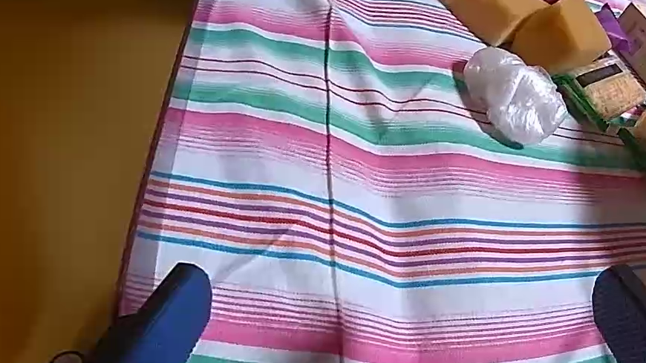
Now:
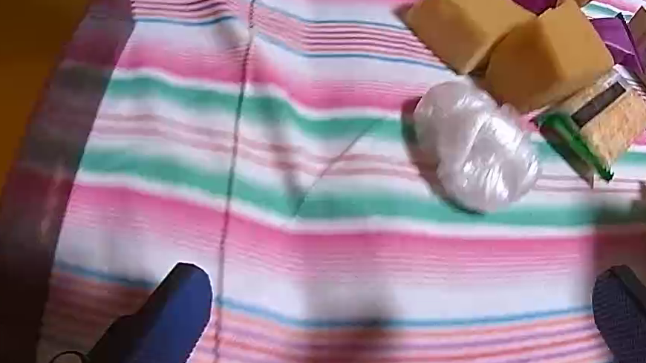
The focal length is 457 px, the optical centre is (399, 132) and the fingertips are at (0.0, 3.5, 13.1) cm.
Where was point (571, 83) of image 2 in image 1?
[581, 56]
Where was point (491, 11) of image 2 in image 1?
out of view
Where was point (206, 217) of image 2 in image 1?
[310, 138]
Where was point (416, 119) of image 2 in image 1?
[466, 75]
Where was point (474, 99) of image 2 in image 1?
[513, 59]
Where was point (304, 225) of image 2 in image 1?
[388, 148]
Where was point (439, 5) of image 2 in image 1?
out of view
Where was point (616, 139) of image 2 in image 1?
[613, 104]
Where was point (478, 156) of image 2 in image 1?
[519, 100]
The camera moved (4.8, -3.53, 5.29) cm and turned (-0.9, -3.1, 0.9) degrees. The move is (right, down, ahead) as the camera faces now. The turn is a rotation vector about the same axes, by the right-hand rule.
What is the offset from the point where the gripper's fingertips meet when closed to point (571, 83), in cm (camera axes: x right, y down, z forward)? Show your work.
Same point in image 1: (581, 56)
Lens distortion: too large to triangulate
Depth ~ 24.6 cm
Right of the camera ~ 9.8 cm
Down from the camera ~ -2.8 cm
From the fingertips = (right, down, depth) - fingertips = (9.8, -2.8, 24.6) - (0.0, 3.5, 13.1) = (9.8, -6.3, 11.5) cm
Between the fingers? no
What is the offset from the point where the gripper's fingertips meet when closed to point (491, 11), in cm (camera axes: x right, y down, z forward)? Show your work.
Same point in image 1: out of view, so can't triangulate
Depth ~ 26.8 cm
Right of the camera ~ 5.6 cm
Down from the camera ~ -7.4 cm
From the fingertips = (right, down, depth) - fingertips = (5.6, -7.4, 26.8) - (0.0, 3.5, 13.1) = (5.6, -10.9, 13.7) cm
Between the fingers? no
